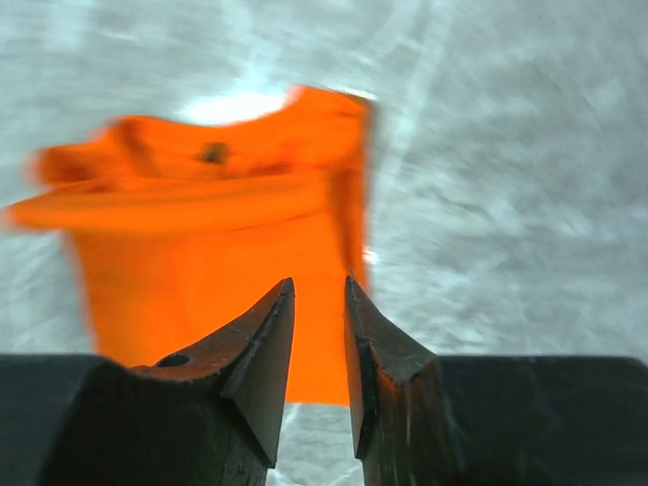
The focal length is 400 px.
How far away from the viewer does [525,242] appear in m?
0.234

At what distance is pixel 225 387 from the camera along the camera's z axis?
0.062 m

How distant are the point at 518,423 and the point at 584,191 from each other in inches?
9.07

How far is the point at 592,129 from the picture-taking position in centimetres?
21.0

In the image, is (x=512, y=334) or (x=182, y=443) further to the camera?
(x=512, y=334)

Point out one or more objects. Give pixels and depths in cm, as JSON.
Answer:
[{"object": "orange t-shirt", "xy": [204, 243], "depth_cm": 27.7}]

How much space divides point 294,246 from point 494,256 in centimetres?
12.5

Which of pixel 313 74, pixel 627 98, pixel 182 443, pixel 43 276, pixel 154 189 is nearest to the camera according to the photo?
pixel 182 443

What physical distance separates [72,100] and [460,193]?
0.291 meters

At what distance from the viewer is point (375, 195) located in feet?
0.828

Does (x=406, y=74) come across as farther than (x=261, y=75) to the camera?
No

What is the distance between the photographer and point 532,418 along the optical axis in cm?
3.1

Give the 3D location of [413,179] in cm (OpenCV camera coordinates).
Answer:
(5.0, -3.8, 24.3)

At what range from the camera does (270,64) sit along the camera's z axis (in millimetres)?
249

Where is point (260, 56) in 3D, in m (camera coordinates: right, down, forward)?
(-0.045, -0.116, 0.249)

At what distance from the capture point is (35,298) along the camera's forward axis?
369 mm

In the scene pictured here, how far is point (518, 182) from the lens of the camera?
0.227 metres

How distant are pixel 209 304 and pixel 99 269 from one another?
0.098 m
